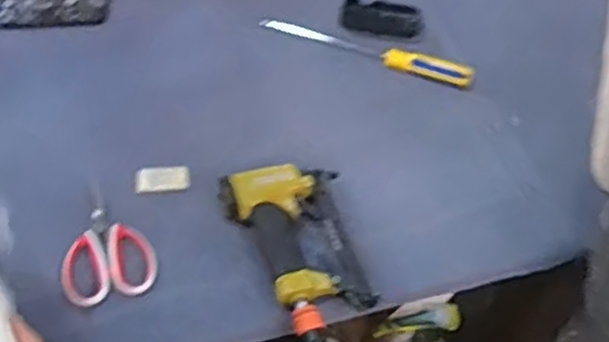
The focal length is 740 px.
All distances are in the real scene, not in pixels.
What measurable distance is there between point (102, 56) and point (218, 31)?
167 mm

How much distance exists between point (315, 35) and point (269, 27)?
6.5 centimetres

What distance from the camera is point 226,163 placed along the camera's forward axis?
94.3 centimetres

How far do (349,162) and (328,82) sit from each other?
0.401 feet

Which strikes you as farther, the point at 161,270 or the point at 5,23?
the point at 5,23

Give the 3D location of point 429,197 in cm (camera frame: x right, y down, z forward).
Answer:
(15.8, 3.5, 96.3)

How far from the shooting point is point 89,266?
81.5 centimetres

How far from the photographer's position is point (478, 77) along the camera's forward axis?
1068 millimetres

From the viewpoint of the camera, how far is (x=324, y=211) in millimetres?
871

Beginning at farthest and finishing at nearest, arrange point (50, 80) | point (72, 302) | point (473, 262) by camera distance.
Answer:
1. point (50, 80)
2. point (473, 262)
3. point (72, 302)

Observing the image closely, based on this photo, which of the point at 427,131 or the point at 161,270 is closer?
the point at 161,270

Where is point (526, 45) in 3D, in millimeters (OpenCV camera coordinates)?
(314, -178, 1101)

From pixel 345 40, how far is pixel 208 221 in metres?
0.364

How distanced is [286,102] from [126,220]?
278 mm

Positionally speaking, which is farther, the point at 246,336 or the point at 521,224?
the point at 521,224

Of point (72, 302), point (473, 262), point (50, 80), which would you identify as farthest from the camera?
point (50, 80)

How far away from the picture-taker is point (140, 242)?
84.5 centimetres

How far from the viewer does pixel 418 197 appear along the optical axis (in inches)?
37.85

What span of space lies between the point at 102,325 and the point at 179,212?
173 millimetres

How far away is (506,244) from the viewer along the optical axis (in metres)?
0.907

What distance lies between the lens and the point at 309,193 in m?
0.876

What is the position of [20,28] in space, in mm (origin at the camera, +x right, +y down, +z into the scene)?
(-414, -209, 1058)

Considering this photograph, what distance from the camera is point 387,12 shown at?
1101 millimetres
